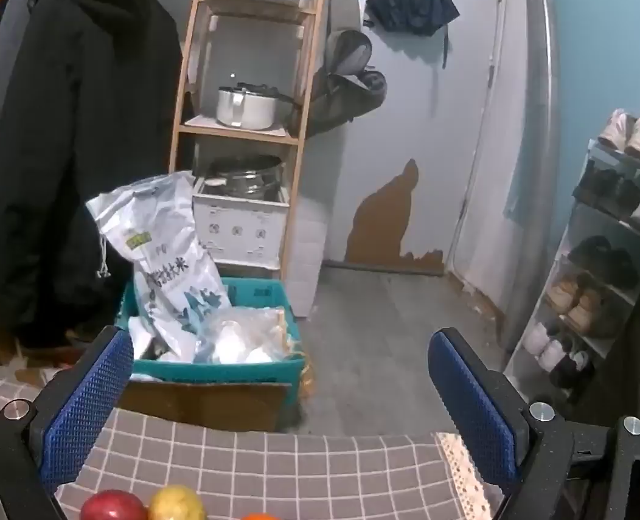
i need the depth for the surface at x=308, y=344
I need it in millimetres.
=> It's roughly 1283 mm from the lens.
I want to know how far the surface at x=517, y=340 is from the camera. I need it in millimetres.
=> Maybe 1377 mm.
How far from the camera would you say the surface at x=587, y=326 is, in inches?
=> Roughly 33.7 in.
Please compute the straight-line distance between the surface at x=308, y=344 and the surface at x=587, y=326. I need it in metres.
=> Best guess: 0.911 m.
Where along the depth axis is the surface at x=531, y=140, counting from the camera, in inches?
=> I'd say 55.6 in.
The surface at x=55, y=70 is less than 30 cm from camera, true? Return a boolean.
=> False
